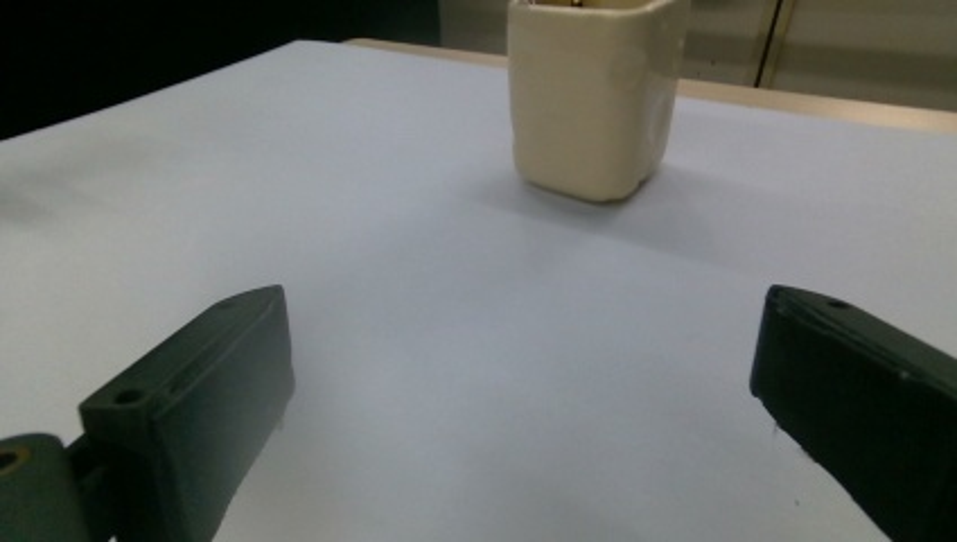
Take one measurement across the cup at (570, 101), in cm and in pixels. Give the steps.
True span ≈ 9.5 cm
Endpoints: (511, 101), (673, 101)
Apparent span = 673 − 511 = 162 px
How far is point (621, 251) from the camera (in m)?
0.265
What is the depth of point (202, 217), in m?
0.331
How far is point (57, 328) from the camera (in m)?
0.256
